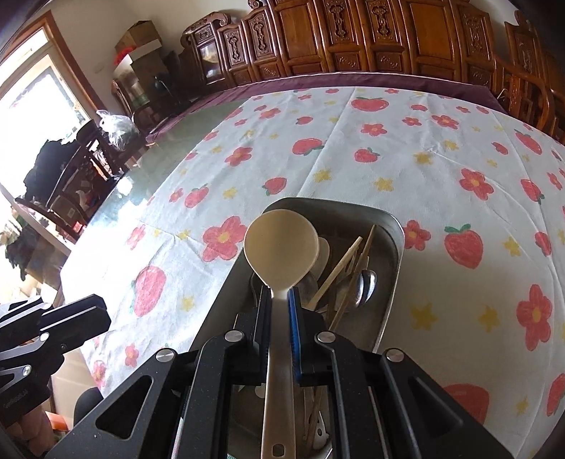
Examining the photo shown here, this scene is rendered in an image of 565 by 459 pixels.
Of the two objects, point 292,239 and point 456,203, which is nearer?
point 292,239

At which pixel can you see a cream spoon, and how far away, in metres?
(279,244), 0.139 metres

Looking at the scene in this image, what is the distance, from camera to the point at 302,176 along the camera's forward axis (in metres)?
0.297

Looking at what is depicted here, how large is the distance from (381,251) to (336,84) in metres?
0.879

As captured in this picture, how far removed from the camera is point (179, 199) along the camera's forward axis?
14.45 inches

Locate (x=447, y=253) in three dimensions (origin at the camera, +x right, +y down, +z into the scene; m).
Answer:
(0.162, 0.022, 0.172)

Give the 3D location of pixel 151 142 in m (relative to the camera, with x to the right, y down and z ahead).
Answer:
(-0.906, -0.618, 1.258)

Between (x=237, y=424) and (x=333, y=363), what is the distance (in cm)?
15.5

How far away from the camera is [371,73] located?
801mm

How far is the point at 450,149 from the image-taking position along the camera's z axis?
247 mm

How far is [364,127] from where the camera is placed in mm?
330

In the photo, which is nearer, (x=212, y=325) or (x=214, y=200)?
(x=212, y=325)

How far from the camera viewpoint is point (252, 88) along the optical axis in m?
1.086

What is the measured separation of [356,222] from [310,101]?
40.3 centimetres

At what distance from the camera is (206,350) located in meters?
0.067

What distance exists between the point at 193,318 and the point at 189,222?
0.156 meters

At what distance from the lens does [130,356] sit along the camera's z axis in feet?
0.668

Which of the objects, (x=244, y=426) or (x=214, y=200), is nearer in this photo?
(x=244, y=426)
